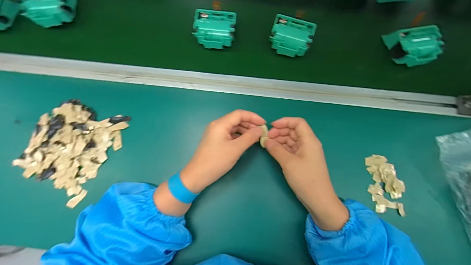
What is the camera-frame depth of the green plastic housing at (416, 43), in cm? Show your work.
Edge pixels: (385, 45), (441, 34)
True span across the view: about 10.6 cm
Span in the image = sqrt((441 - 385)^2 + (45 - 34)^2) = 57 px
Focal length: about 220 px
Depth = focal length * true span / span in the image = 220 * 10.6 / 57 = 40.9 cm
